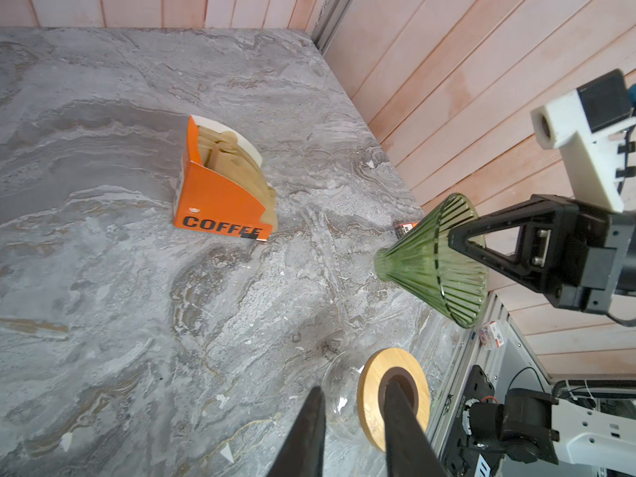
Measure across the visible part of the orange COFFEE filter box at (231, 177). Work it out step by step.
Physical size: about 11.8 cm
Edges: (222, 234), (239, 133)
Size in the image = sqrt((239 - 222)^2 + (234 - 133)^2) = 102 px
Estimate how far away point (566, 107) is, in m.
0.184
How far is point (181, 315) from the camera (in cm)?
29.7
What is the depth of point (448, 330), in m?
0.554
